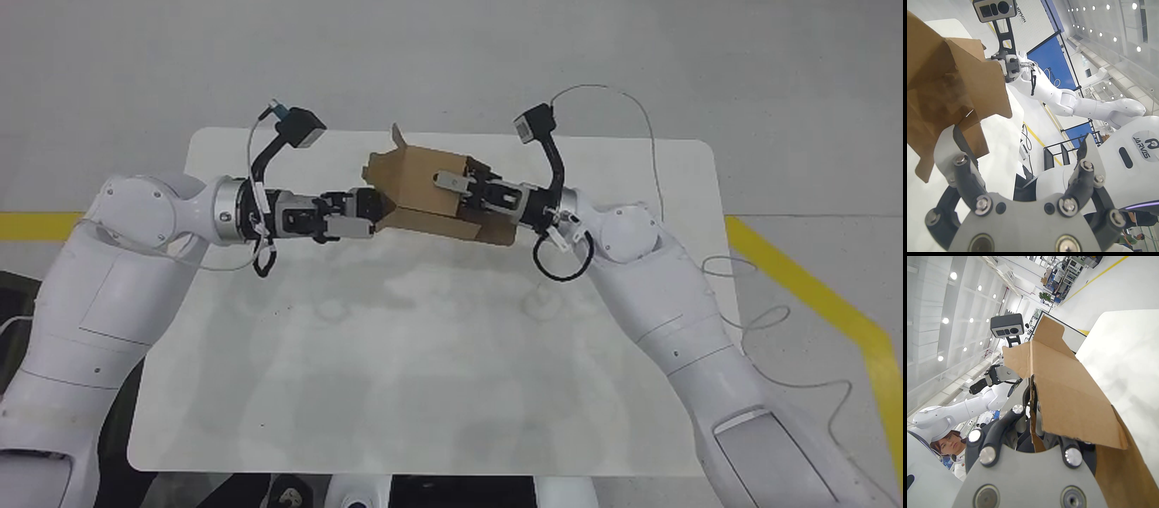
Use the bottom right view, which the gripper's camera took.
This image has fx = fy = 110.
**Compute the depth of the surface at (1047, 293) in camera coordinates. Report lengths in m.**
4.373 metres

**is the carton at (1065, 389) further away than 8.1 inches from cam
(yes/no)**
no

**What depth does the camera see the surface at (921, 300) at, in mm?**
2862 millimetres

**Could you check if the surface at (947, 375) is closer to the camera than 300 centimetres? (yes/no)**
no

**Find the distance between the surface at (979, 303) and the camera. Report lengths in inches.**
179.2 inches

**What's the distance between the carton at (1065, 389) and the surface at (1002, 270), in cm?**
567.9 centimetres

